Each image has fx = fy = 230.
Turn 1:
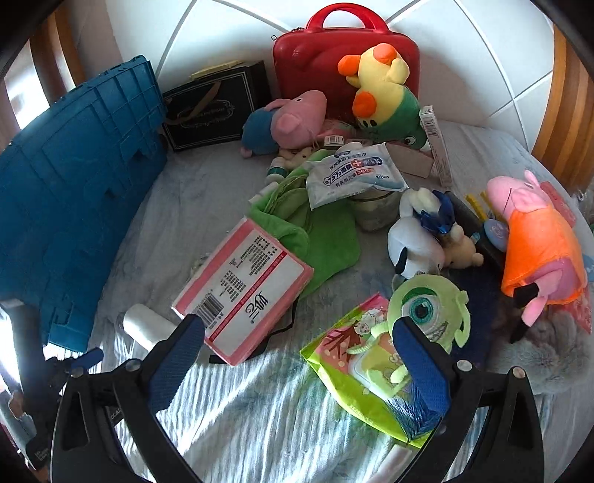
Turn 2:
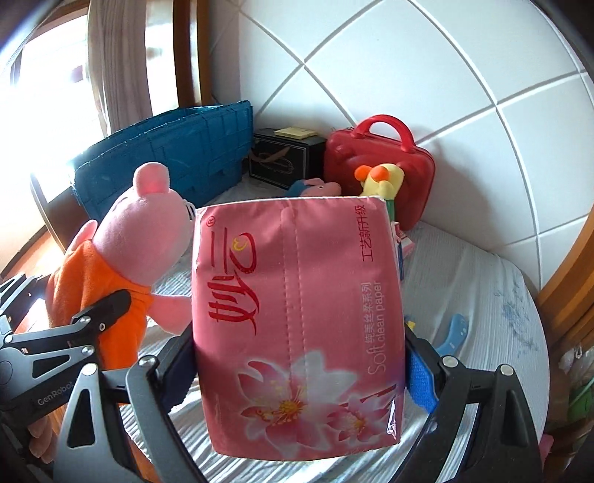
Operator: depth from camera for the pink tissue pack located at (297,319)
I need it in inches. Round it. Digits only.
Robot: 3
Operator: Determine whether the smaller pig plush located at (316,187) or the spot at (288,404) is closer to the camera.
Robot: spot at (288,404)
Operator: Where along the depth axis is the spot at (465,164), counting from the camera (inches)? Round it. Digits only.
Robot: 19
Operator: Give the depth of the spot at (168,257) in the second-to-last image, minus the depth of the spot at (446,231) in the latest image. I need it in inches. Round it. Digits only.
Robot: -13
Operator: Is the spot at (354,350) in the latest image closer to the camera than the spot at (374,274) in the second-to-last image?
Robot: yep
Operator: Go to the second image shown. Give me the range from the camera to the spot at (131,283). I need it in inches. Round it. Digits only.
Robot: 5
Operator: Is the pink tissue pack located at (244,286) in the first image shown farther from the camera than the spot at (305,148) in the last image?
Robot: nope
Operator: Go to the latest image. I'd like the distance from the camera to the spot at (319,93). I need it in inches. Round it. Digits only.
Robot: 23
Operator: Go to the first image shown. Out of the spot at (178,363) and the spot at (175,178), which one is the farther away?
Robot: spot at (175,178)
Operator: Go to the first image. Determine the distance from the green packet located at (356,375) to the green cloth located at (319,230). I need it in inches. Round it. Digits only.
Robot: 7
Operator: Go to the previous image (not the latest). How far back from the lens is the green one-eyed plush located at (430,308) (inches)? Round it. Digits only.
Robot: 6
